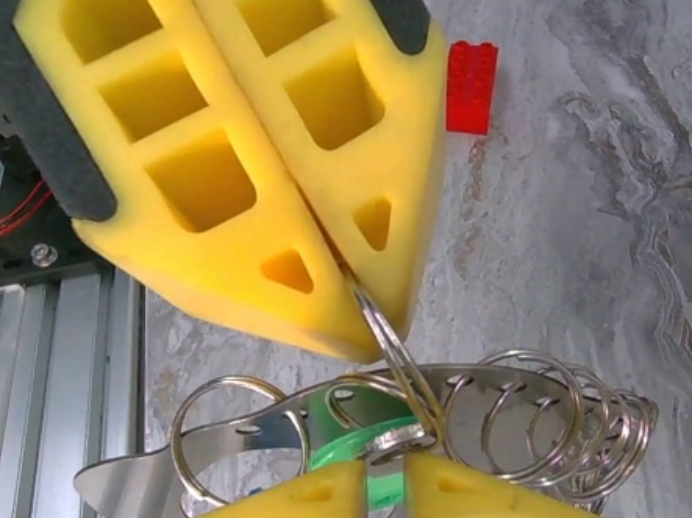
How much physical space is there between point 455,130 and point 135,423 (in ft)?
0.802

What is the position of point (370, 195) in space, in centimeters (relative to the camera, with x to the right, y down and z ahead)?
(0.3, -0.8, 7.5)

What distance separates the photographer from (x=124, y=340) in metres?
0.319

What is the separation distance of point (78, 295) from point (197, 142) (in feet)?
0.970

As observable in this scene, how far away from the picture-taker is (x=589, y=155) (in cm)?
35.5

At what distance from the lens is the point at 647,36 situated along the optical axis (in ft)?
1.353

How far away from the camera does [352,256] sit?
7.5 cm

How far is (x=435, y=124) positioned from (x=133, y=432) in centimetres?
25.9

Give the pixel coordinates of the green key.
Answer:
(347,440)

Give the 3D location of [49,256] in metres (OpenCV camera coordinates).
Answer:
(-0.161, -0.001, 0.340)

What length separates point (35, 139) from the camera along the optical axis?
0.241 ft

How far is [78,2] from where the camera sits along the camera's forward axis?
0.249ft

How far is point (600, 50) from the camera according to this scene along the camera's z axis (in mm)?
409

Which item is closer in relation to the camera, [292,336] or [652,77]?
[292,336]

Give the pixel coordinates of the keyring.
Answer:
[535, 412]

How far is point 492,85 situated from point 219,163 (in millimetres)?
332

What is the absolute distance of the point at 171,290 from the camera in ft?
0.255

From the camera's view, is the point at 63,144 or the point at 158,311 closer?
the point at 63,144

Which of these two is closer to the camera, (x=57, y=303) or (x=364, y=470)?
(x=364, y=470)
